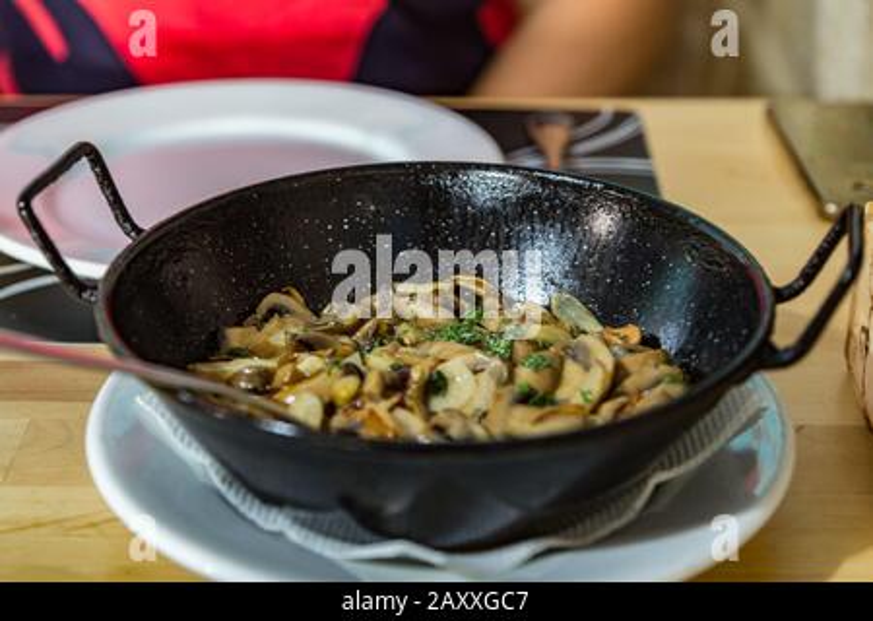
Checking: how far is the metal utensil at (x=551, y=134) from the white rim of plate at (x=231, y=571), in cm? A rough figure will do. It comes to 44cm.
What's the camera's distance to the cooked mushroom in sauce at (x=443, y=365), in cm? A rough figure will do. It's about 61cm away.
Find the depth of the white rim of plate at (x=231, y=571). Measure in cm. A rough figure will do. It's roughly 55cm from the lens.
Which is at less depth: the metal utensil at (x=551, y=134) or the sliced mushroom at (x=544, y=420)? That's the sliced mushroom.
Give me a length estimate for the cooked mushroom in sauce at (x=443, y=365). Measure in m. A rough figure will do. Best guess, 0.16m.
